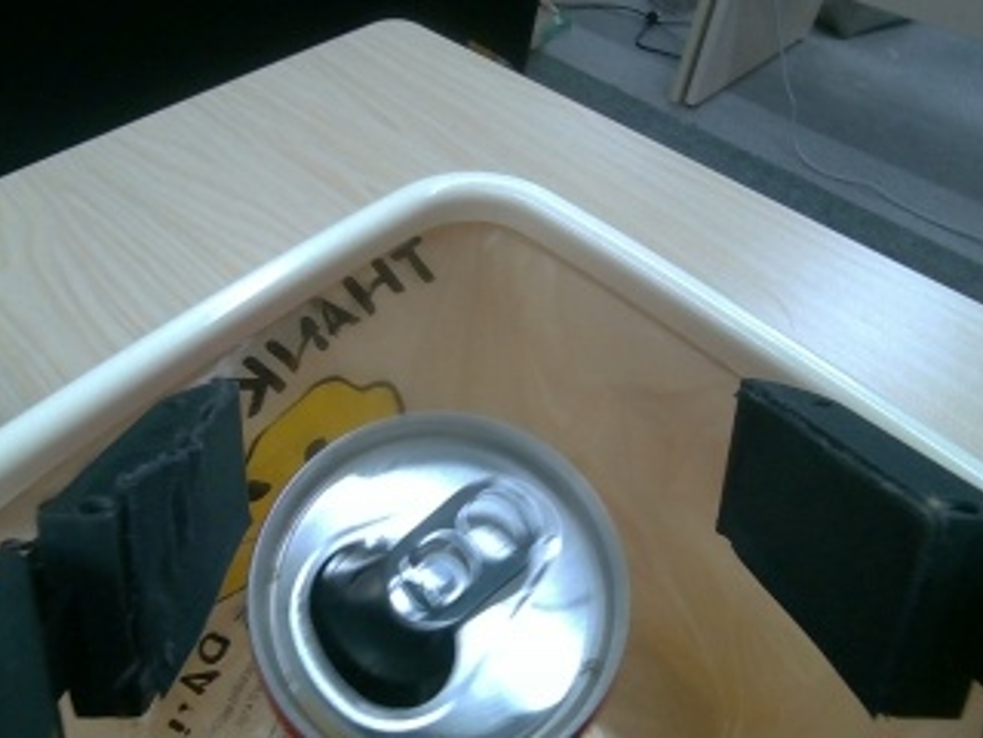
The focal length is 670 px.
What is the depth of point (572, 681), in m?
0.085
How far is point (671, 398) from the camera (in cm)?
15.7
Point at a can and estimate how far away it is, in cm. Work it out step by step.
Location: (440, 591)
Edges: (253, 573), (625, 573)
Apparent span = 625 - 253 = 372 px
Actual span ≈ 5.0 cm
Distance = focal length · actual span / apparent span = 670 · 5.0 / 372 = 9.0 cm
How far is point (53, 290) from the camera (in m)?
0.346
